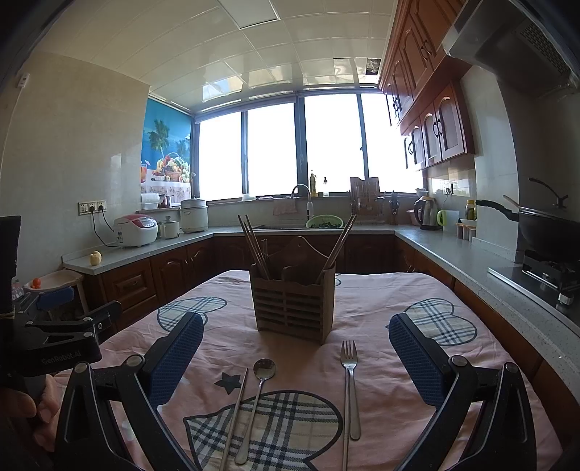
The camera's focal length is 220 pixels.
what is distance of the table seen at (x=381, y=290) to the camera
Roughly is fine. 0.6 m.
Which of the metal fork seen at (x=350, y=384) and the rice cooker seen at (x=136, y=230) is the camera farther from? The rice cooker.
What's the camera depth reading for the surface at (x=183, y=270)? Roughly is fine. 1.4 m.
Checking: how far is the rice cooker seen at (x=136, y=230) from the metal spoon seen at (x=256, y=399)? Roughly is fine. 1.4 m.
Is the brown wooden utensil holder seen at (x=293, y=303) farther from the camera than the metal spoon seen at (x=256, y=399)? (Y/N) Y.
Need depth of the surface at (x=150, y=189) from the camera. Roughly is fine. 1.8 m.
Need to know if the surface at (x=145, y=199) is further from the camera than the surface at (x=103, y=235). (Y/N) Y.
